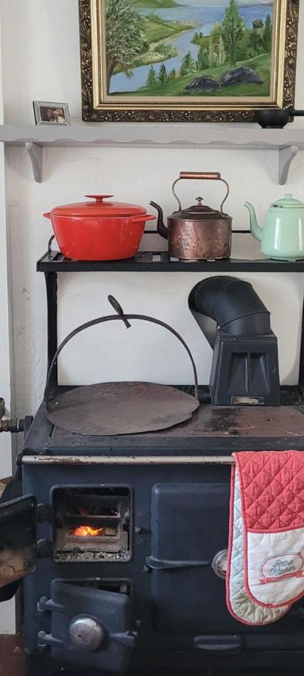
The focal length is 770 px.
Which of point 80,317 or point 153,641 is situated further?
point 80,317

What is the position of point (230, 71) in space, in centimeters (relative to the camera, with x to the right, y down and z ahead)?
(21, -71, 201)

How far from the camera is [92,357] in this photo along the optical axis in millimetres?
2222

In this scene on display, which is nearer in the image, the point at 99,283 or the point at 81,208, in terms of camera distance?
the point at 81,208

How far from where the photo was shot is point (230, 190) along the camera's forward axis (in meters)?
2.12

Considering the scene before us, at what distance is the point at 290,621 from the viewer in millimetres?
1857

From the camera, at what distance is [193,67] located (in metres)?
2.01

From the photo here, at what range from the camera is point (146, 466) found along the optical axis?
1.79 meters

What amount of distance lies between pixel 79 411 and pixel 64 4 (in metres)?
1.07

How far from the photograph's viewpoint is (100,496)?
1.87 metres

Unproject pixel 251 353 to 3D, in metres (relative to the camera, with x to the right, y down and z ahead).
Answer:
(0.25, 0.04, 1.96)

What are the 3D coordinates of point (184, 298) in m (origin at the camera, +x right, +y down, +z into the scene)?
(0.09, -0.11, 2.19)

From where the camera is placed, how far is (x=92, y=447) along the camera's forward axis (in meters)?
1.78

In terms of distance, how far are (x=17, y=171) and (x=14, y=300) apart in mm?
361

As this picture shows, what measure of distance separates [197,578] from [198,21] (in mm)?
1399

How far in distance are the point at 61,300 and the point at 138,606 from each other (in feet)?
2.76

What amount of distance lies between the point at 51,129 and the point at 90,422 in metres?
0.71

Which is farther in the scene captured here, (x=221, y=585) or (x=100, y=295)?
(x=100, y=295)

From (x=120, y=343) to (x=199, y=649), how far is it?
0.82 m

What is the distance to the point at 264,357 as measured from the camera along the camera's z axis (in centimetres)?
197

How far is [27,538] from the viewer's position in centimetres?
176
